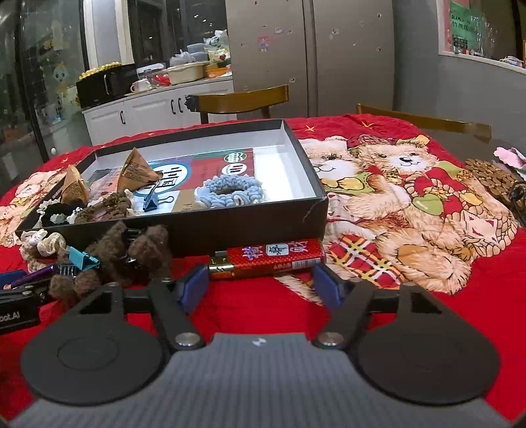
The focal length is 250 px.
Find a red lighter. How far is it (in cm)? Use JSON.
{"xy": [270, 259], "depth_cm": 16.2}
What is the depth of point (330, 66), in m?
1.086
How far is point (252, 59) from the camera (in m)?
1.087
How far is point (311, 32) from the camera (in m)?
0.989
